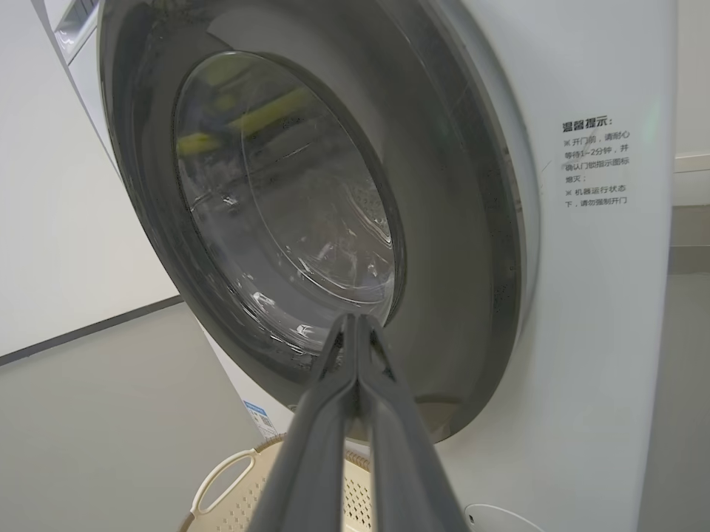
For the spot at pixel x=356, y=90 and the spot at pixel x=285, y=343, whose distance to the camera is larger? Answer: The spot at pixel x=285, y=343
Give me the range from the camera to the spot at pixel x=555, y=131. Give it in inches. Answer: About 7.0 inches
Of the spot at pixel x=505, y=316 and the spot at pixel x=239, y=234, which one is farther from the camera? Answer: The spot at pixel x=239, y=234
